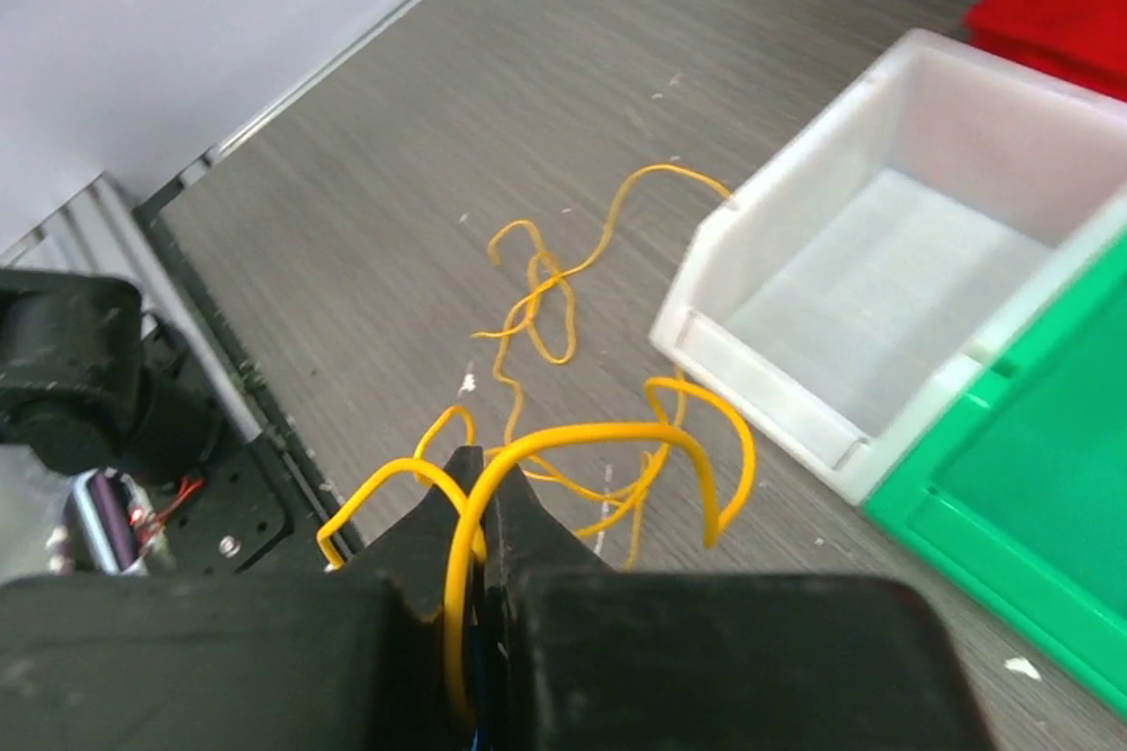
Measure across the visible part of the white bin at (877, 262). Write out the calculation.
Real size ~ 18.4 cm
Opposite edges: (738, 407), (1057, 79)
Size in the image = sqrt((1057 - 738)**2 + (407 - 79)**2) = 458 px
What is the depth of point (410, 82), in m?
0.52
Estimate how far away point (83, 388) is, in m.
0.30
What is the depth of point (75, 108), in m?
0.55
